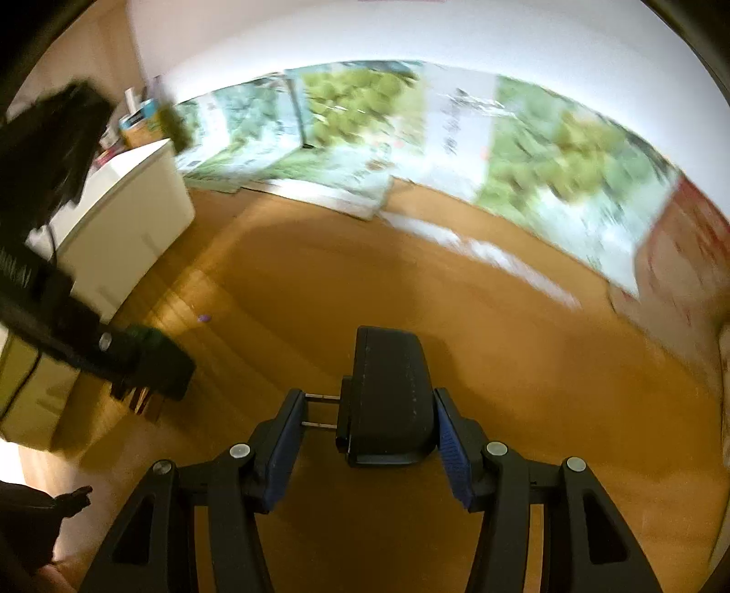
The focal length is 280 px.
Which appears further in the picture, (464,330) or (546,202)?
(546,202)

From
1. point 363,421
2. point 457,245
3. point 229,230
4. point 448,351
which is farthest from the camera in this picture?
point 229,230

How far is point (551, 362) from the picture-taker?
12.8cm

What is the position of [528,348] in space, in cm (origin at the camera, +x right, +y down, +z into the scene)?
(8.5, 1.4, 13.4)

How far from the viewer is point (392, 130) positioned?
224 mm

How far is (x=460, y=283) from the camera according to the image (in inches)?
6.22

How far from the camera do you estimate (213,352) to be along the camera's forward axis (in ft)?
0.463

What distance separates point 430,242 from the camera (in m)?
0.177

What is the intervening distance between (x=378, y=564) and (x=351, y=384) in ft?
0.265

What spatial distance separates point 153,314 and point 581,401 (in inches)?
10.86

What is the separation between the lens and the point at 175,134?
1.143 ft

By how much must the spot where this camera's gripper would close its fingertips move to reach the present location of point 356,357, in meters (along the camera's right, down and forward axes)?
(-0.006, -0.023, -0.019)

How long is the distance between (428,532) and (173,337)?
0.177m

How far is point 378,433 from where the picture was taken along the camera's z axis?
0.293ft

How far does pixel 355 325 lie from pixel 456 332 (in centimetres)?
5.3

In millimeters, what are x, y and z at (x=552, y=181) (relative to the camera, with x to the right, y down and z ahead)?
(152, -117, 176)

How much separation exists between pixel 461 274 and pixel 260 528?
17.3 cm

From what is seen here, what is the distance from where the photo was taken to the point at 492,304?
0.150 m

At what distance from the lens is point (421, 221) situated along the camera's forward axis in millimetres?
189

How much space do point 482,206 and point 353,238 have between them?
10.8cm

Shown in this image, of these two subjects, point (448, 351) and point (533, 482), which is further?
point (448, 351)

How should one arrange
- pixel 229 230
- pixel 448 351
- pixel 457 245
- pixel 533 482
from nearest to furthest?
pixel 533 482 < pixel 448 351 < pixel 457 245 < pixel 229 230

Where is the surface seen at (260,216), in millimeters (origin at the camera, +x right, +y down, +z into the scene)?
(-88, -86, 204)

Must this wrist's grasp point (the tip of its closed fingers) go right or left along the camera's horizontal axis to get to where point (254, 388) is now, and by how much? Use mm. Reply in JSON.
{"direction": "left", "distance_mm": 59}

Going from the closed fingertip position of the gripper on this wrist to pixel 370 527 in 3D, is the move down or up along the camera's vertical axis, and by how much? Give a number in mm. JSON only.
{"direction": "down", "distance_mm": 49}

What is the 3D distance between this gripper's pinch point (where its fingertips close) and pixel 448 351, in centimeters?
4.5

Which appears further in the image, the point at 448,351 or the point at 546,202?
the point at 546,202
